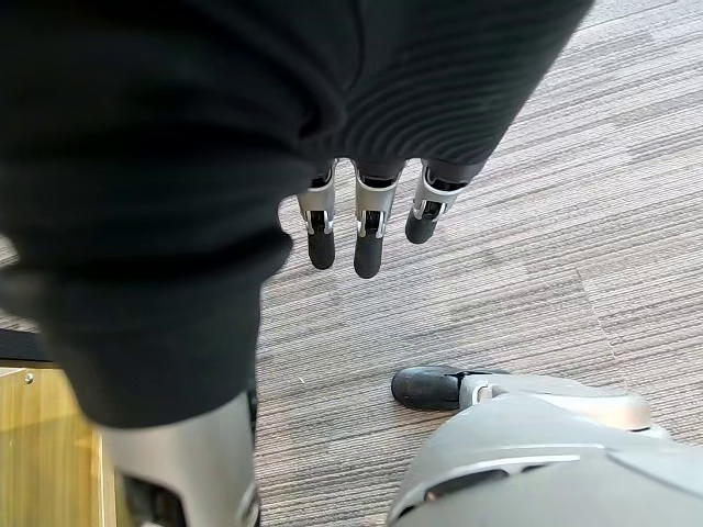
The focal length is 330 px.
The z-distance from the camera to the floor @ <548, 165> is 54.5 cm.
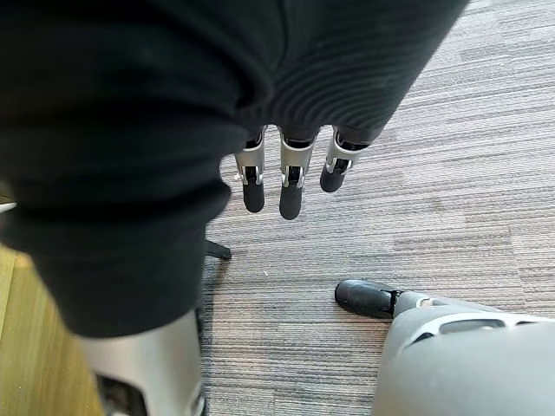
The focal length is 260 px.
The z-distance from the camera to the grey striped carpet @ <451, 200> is 50.9 cm.
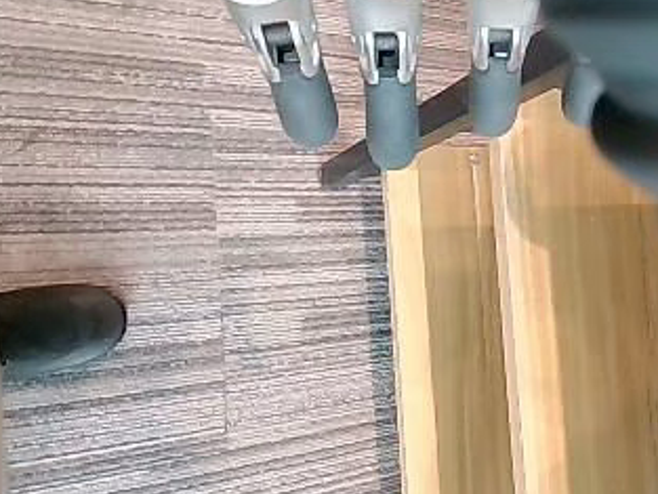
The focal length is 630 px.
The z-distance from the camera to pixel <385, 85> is 14.9 cm.
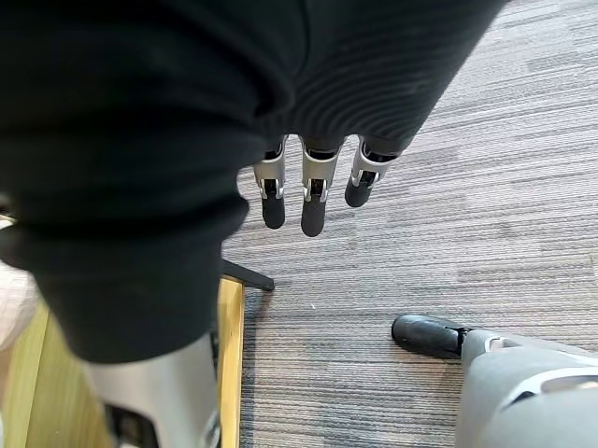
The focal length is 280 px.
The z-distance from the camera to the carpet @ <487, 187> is 51.9 cm.
